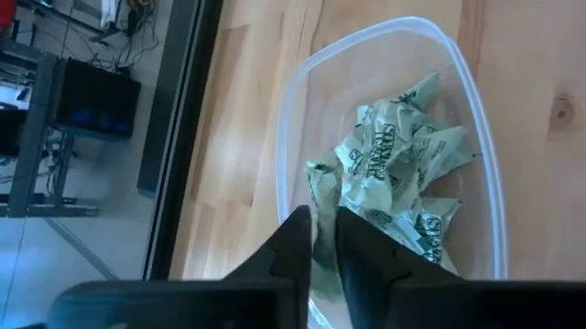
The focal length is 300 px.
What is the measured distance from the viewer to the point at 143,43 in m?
2.423

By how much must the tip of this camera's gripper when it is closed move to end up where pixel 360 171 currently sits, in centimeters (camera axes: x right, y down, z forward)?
(2.3, -1.7, 4.3)

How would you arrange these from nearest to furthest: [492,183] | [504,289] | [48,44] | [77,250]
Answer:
[504,289], [492,183], [77,250], [48,44]

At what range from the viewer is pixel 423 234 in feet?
0.458

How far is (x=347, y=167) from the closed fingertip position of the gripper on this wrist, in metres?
0.066

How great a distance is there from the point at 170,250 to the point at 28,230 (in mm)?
4524

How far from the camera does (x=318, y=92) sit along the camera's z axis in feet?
0.700

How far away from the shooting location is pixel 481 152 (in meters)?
0.146

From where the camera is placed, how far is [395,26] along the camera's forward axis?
0.185 meters

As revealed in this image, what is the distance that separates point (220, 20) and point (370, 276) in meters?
0.307

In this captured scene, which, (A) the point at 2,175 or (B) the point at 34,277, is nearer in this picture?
(A) the point at 2,175

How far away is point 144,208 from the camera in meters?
2.028

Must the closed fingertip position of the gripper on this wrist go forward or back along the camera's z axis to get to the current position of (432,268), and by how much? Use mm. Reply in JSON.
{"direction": "back", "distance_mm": 47}

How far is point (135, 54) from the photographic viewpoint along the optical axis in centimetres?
248.0

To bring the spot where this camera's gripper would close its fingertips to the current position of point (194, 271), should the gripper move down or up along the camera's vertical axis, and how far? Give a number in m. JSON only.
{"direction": "down", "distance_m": 0.077}

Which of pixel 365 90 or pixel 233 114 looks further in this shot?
pixel 233 114

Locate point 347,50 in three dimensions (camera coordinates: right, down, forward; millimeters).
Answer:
(36, -80, 203)

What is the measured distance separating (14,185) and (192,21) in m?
2.686

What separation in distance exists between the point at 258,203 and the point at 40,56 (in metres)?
2.729

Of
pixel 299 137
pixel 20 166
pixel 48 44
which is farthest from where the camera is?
pixel 48 44

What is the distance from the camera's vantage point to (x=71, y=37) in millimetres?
3015

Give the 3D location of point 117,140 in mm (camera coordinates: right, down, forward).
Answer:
(-1437, -218, 2378)

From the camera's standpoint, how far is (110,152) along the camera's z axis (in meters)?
2.503

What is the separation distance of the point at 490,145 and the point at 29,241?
4.725 m

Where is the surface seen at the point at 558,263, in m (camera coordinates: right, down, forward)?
(0.111, 0.041, 0.124)

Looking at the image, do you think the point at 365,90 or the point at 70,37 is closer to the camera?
the point at 365,90

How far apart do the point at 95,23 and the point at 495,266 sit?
11.537ft
